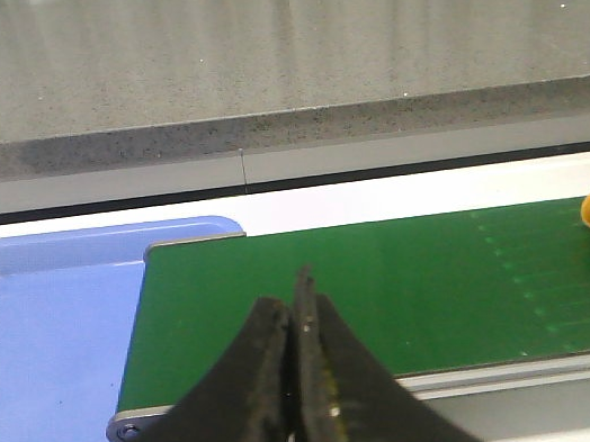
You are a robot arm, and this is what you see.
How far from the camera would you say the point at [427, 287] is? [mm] Around 372 millimeters.
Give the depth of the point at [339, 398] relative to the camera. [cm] About 7.3 centimeters from the camera.
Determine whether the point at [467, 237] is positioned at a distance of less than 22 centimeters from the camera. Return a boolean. false
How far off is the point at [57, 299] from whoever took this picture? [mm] Around 491 millimeters.
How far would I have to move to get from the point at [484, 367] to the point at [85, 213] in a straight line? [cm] Looks like 46.1 centimeters.
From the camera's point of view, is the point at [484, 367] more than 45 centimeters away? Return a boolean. false
